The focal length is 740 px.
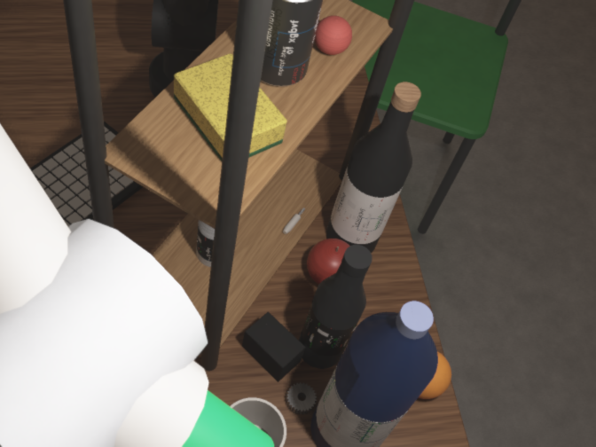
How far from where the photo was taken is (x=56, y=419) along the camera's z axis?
350mm

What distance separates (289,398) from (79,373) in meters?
0.582

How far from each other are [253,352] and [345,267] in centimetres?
22.2

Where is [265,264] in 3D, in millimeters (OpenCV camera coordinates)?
(-45, 57, 1029)

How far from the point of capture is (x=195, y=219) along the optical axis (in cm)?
105.3

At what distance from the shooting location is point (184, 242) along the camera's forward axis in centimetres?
102.9

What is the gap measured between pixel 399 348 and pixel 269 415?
0.243 meters

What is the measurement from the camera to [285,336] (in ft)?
3.040

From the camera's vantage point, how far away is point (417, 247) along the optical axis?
2181 millimetres

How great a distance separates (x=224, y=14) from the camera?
4.292ft

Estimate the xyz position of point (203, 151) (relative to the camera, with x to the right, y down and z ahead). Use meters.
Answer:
(-0.095, -0.072, 0.740)

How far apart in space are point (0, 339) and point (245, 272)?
26.16 inches

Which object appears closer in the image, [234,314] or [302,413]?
[302,413]

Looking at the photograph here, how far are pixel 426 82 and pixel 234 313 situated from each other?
1.119 metres

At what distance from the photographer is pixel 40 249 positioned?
38.4 centimetres

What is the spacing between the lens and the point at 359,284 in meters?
0.812

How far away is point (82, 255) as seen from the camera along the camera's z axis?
39.0 centimetres

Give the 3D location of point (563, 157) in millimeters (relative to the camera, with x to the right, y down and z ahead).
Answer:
(872, -217, 2470)

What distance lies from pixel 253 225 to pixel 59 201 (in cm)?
27.3
